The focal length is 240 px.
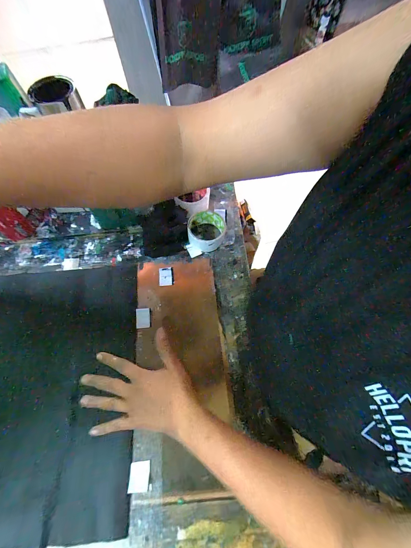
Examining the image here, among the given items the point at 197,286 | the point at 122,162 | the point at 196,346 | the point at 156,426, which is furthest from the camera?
the point at 197,286

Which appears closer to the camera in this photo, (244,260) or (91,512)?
(91,512)

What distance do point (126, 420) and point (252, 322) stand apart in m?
0.273

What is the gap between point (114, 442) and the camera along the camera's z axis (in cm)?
40.4

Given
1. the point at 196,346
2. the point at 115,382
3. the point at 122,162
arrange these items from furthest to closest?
the point at 196,346 → the point at 115,382 → the point at 122,162

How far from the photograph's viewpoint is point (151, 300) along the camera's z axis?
1.631 feet

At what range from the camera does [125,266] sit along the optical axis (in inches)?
20.85

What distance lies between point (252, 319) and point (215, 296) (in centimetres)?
8.9

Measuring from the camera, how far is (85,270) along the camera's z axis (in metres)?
0.529

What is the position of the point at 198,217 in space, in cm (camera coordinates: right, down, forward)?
(-1.6, -12.7, 54.0)

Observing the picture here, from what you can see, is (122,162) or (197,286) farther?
(197,286)

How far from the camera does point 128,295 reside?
502 mm

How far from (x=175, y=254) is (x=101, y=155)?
33.1cm

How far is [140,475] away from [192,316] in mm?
267

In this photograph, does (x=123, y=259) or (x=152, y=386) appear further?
(x=123, y=259)

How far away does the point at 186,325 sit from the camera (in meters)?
0.481

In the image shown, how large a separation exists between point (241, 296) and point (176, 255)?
17.2 cm

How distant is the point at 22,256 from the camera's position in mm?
544

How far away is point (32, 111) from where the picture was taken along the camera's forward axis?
381 millimetres

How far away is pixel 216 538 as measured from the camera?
350 mm

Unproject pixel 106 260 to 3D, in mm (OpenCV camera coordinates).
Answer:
(-225, -30, 538)

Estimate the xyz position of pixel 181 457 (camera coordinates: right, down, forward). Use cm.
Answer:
(-3.9, 30.1, 39.1)

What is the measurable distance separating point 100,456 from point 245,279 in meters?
0.411
